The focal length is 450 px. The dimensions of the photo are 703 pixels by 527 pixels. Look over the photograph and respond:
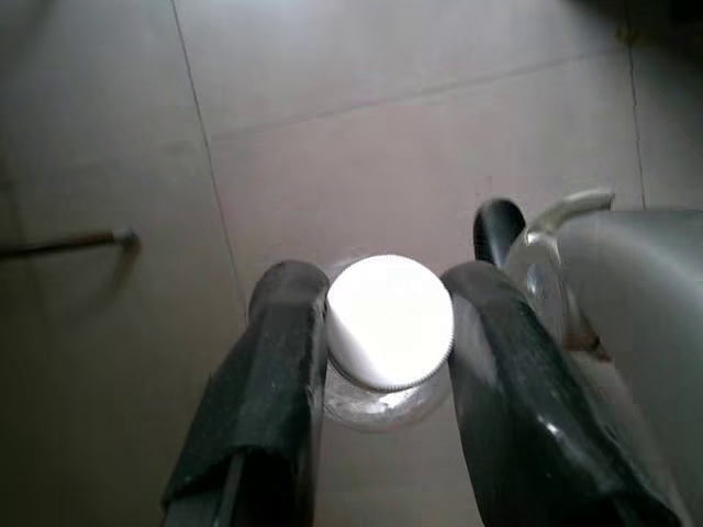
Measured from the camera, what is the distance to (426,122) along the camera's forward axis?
23.26 inches

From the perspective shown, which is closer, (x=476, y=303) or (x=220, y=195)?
(x=476, y=303)

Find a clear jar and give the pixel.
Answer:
[387, 361]

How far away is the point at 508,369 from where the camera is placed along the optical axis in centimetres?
6.2

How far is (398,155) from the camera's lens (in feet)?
1.98

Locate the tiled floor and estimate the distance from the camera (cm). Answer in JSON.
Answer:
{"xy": [330, 121], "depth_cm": 60.9}

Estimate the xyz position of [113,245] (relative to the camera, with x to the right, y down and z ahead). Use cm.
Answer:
(-38.8, -2.7, 70.0)

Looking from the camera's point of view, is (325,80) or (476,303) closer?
(476,303)

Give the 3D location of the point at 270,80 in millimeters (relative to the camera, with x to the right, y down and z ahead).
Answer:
(-121, -250, 611)

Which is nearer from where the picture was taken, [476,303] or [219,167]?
[476,303]

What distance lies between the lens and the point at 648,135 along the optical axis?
0.56m

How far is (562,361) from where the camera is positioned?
6.3 centimetres

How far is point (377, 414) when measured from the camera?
11.3cm

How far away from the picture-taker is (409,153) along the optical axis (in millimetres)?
600

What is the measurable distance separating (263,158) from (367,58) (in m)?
0.20

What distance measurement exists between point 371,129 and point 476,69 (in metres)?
0.15

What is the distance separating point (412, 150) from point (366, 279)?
0.54 m

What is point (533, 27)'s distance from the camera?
1.827 ft

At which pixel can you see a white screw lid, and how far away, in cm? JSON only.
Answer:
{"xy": [389, 322], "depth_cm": 8.6}

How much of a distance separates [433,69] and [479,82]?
6.2 cm
